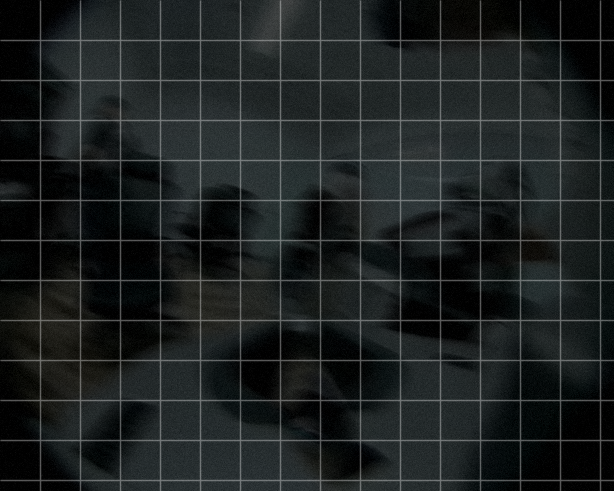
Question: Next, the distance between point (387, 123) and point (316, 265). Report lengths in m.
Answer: Between point (387, 123) and point (316, 265), the distance is 2.39 metres.

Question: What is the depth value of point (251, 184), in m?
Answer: Point (251, 184) sits 2.45 metres from the camera.

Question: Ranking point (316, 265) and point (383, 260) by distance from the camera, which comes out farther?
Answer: Comparing point (316, 265) with point (383, 260), the object at greater depth is point (383, 260).

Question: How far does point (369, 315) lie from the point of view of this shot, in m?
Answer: The depth at point (369, 315) is 0.92 metres.

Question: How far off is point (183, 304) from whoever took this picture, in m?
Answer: Measured from the camera, point (183, 304) is 1.04 metres away.

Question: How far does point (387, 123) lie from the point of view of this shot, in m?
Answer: From the lens, point (387, 123) is about 1.58 metres away.

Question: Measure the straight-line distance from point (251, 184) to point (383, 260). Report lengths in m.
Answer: distance from point (251, 184) to point (383, 260) is roughly 2.45 metres

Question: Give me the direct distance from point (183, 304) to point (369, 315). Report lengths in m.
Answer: Between point (183, 304) and point (369, 315), the distance is 1.57 metres.

